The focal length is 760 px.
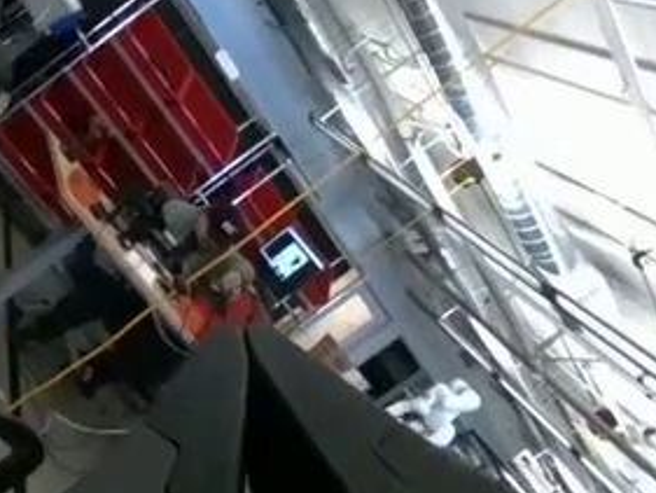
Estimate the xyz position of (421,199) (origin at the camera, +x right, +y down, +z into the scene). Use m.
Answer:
(0.593, -0.318, 5.319)

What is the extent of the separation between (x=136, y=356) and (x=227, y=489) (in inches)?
145.51

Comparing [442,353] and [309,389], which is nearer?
[309,389]

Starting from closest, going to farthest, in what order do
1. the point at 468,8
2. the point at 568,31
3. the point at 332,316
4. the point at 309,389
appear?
the point at 309,389
the point at 568,31
the point at 468,8
the point at 332,316

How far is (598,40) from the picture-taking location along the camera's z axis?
390.2 centimetres

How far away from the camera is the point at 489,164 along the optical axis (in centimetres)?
503.9

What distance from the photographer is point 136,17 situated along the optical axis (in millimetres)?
4427

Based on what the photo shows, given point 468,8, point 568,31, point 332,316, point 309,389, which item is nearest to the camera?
point 309,389

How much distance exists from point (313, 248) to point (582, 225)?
1.709 meters

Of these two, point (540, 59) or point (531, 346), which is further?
point (531, 346)

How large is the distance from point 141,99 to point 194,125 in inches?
14.75

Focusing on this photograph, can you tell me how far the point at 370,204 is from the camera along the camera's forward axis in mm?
5284

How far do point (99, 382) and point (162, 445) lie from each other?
3.784m

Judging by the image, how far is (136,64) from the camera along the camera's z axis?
4.452 metres

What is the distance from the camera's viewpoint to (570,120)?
15.019 ft

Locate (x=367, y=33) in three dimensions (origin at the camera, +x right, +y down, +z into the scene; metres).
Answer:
(0.230, -1.364, 4.947)

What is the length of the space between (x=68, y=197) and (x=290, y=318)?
2.517m

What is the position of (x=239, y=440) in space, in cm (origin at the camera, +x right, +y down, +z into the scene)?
(-0.9, 1.8, 7.1)

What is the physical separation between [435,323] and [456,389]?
1.903 metres

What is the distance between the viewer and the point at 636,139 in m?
4.197

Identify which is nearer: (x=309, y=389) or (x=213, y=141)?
(x=309, y=389)

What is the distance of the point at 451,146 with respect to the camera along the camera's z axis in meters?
5.254

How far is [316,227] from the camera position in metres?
5.108
